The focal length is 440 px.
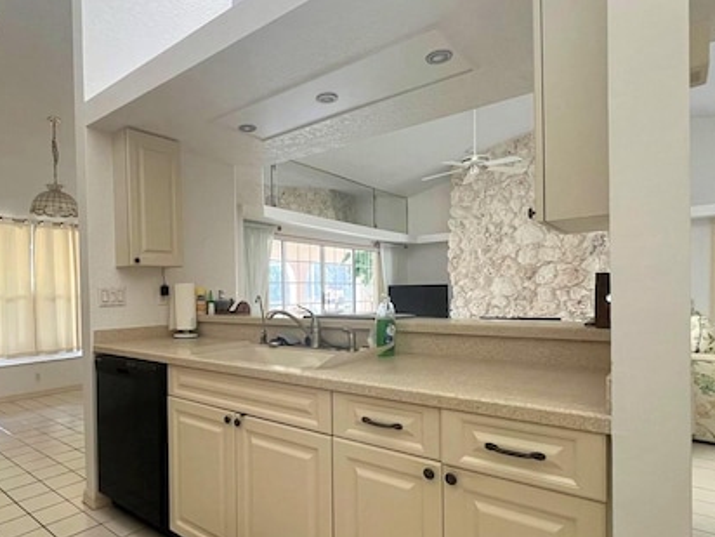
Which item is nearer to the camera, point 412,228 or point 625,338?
point 625,338

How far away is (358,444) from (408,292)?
16.7 feet

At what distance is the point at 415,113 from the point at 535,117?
1.38 metres

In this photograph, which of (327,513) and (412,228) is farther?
(412,228)

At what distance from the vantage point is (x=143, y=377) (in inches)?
77.6

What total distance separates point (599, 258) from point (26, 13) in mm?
7337

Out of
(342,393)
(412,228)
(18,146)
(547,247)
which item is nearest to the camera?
(342,393)

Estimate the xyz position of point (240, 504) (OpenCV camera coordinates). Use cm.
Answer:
(-46, 93, 161)

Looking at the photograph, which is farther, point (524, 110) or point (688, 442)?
point (524, 110)

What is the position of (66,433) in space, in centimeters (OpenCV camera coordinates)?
(-257, 145, 341)

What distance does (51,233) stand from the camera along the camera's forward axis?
4.95 m

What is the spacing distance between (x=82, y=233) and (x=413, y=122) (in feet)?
6.77

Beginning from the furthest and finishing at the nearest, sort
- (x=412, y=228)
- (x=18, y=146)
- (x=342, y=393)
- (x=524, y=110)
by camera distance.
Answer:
(x=412, y=228) → (x=524, y=110) → (x=18, y=146) → (x=342, y=393)

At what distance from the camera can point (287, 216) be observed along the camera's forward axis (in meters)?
5.74

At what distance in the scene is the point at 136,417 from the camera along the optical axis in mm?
1998

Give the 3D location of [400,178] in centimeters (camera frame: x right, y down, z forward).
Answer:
(65, -156, 827)

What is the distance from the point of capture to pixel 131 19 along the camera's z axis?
8.64 feet

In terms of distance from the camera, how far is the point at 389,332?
189cm

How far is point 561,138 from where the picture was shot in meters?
1.34

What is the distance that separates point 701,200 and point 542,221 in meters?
6.96

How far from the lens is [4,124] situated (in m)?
4.01

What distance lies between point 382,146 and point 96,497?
5446 millimetres

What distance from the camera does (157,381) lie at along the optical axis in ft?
6.27
